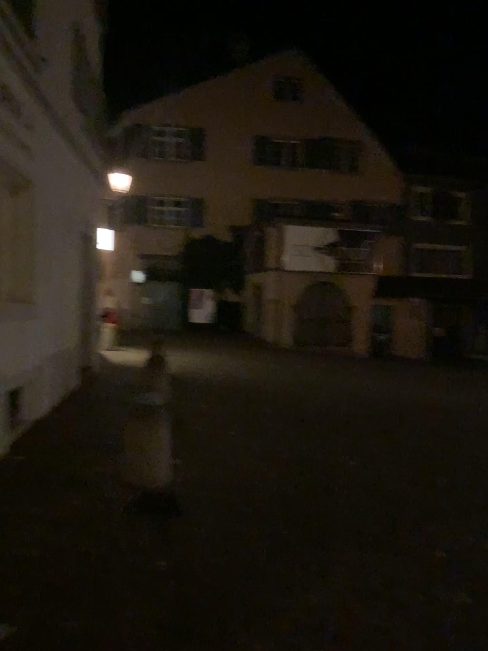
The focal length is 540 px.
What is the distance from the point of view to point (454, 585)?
321cm

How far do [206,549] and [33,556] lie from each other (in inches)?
39.5

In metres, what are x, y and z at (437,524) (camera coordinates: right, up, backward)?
(1.45, -1.54, -4.05)

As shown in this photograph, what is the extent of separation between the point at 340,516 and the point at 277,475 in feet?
2.73

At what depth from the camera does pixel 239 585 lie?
2.98 metres

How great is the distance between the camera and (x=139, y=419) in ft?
14.4

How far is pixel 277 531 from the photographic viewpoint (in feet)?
12.1

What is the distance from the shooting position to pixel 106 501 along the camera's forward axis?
3.94 meters

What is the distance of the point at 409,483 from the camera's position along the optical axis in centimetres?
483

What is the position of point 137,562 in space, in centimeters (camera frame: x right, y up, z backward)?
(-61, -140, -311)

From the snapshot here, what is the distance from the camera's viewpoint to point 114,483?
14.1 feet

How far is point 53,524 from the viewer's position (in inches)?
138

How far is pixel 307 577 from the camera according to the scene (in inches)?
124

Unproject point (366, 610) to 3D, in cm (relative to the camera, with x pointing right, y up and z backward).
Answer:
(65, -154, -287)
